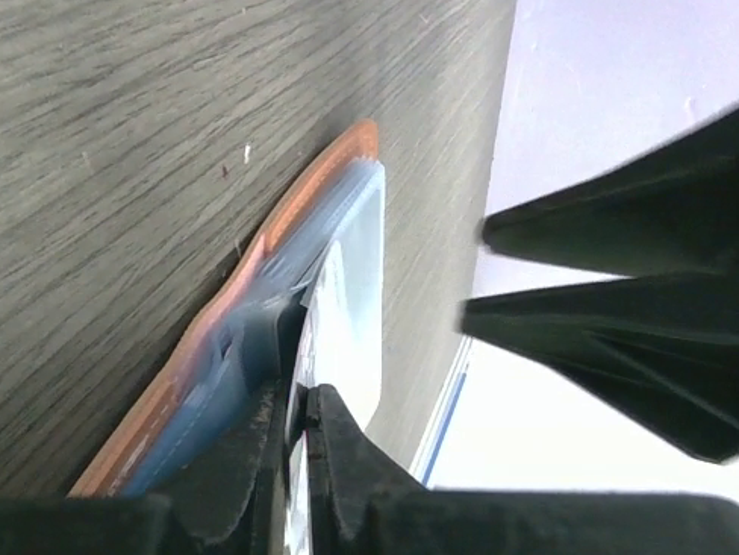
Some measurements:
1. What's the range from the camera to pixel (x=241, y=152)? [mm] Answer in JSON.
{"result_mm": 126}
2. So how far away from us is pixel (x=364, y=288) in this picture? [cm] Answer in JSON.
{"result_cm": 19.8}
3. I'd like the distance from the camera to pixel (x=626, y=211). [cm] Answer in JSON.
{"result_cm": 18.6}
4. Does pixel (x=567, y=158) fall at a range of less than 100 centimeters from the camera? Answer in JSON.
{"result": true}
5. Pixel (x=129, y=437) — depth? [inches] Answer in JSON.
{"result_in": 4.0}
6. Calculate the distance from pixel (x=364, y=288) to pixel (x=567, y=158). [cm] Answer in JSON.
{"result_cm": 35.3}
